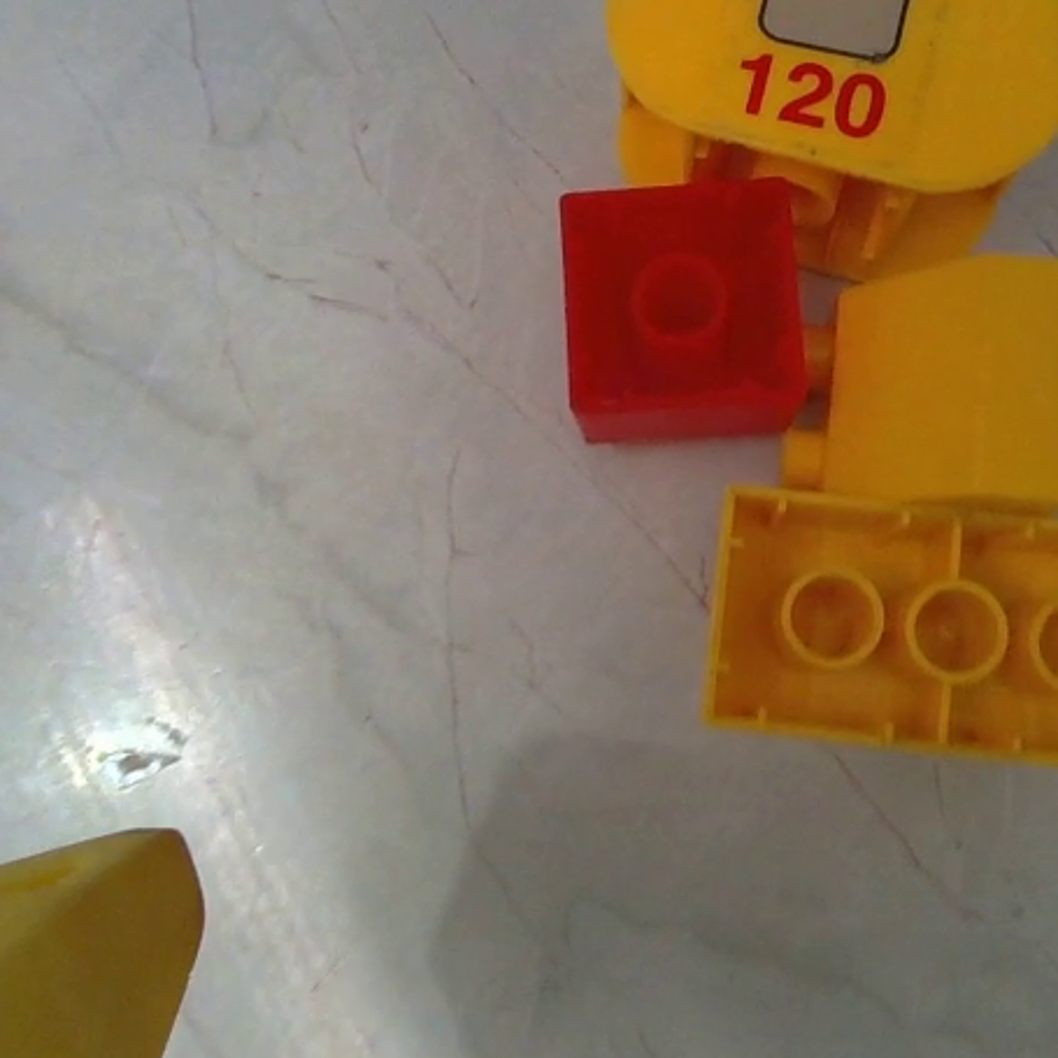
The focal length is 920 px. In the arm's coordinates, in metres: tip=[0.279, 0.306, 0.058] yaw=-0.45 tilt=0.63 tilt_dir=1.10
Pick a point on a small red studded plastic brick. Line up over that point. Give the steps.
Small red studded plastic brick: pixel (682, 275)
Going straight down, the gripper lands at: (643, 818)
Gap right in the picture ≈ 0.006 m
Gap up in the picture ≈ 0.074 m
Picture right, in the arm's axes = (cos(yaw), sin(yaw)) = (cos(-0.45), sin(-0.45)) = (0.900, -0.435)
Picture up, in the arm's axes = (-sin(yaw), cos(yaw)) = (0.435, 0.900)
Move = gap right · picture right + gap up · picture up = 0.006 · (0.900, -0.435) + 0.074 · (0.435, 0.900) = (0.038, 0.064) m
Goal = tip + move = (0.279, 0.306) + (0.038, 0.064) = (0.317, 0.370) m
Distance to move = √(0.038² + 0.064²) = 0.074 m
Lined up before the move (within 0.02 m)? 0.074 ≥ 0.02, so no
